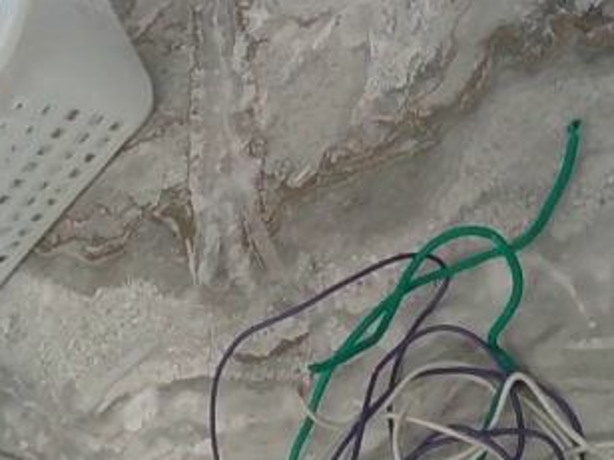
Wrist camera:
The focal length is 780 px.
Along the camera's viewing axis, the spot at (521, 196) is 0.256 m out.
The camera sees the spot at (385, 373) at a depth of 0.269 m.
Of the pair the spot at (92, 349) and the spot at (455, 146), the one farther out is the spot at (92, 349).
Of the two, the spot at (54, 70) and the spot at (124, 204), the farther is the spot at (124, 204).
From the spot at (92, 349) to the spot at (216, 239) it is 0.086 m.
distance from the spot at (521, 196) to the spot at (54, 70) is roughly 0.177 m
